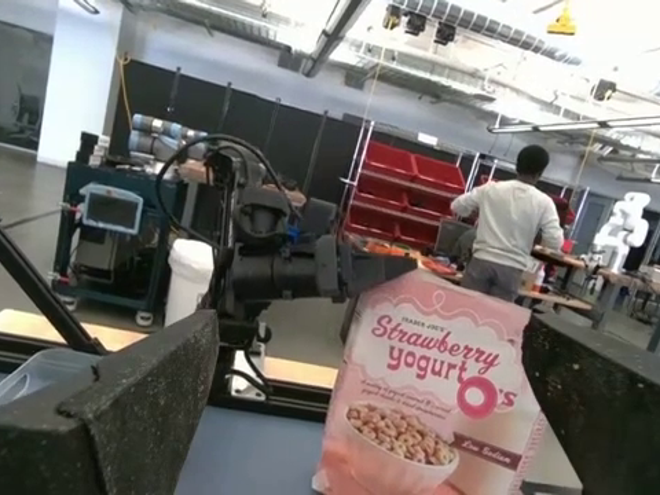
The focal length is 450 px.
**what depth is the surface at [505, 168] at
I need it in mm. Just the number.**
4553

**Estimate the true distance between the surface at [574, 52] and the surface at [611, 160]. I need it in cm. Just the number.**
154.1

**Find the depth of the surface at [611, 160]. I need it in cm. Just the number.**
478.8

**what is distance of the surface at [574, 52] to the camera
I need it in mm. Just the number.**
3810

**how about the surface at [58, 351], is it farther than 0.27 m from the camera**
yes

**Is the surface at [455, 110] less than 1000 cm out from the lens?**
yes

